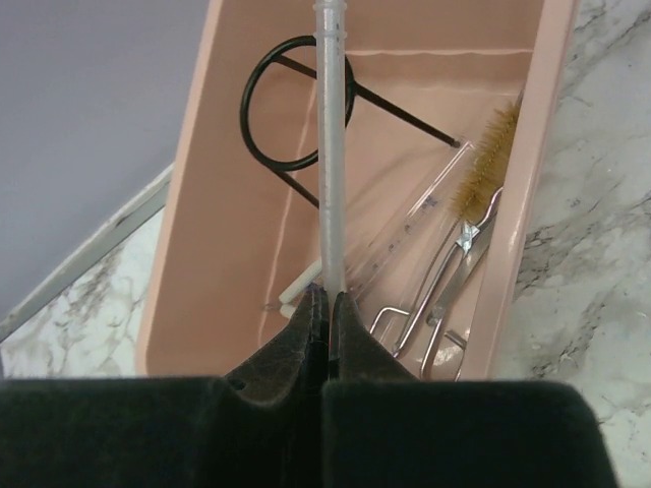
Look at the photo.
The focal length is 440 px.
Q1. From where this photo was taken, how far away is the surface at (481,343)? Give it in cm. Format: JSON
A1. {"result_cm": 17.7}

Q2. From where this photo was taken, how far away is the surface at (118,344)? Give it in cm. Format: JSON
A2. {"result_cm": 53.2}

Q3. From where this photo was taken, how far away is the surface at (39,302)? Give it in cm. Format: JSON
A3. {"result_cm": 63.4}

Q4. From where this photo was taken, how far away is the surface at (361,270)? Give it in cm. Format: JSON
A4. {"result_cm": 36.4}

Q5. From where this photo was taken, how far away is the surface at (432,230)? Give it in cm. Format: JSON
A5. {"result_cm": 33.6}

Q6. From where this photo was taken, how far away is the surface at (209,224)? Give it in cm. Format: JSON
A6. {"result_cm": 30.5}

